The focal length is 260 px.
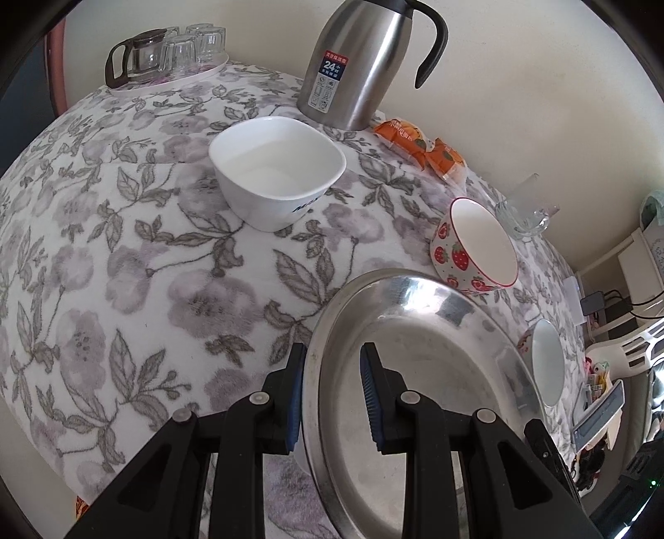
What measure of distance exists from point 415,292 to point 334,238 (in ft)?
0.33

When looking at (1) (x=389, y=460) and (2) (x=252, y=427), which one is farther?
(1) (x=389, y=460)

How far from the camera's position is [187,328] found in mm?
170

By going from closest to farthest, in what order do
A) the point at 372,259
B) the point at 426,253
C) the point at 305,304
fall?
1. the point at 305,304
2. the point at 372,259
3. the point at 426,253

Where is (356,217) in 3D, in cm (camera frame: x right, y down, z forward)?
(2.8, -7.3, 26.6)

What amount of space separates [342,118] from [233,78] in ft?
0.79

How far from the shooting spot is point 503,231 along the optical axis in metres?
0.26

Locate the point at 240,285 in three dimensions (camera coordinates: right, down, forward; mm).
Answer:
(-73, 1, 197)

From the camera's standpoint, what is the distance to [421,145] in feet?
1.08

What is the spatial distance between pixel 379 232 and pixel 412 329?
12.5cm

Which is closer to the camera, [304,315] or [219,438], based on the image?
[219,438]

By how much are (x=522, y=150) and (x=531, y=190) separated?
15.5 centimetres

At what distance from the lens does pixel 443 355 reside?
0.608 feet

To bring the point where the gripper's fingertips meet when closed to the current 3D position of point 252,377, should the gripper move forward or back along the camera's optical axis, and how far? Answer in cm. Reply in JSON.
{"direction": "forward", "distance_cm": 4.2}

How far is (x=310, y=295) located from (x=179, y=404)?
13.8cm

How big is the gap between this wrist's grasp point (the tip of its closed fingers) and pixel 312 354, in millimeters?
21

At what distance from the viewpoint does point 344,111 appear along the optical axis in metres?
0.31

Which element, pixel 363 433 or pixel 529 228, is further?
pixel 529 228

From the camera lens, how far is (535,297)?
335mm

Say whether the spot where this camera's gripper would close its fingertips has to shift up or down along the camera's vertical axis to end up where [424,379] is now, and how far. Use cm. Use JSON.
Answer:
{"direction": "down", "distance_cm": 3.4}

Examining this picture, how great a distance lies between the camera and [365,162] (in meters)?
0.30

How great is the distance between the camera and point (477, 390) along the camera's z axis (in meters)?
0.18

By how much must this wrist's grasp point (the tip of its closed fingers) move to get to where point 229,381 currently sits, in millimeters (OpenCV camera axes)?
(-73, 35, 35)

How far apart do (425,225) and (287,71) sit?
44.5 cm

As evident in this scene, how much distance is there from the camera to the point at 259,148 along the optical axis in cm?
22.8

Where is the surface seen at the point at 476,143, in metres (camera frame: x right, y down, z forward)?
(0.304, -0.296, 0.409)

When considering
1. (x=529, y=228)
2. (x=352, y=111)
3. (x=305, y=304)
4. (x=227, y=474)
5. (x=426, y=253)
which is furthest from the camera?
(x=529, y=228)
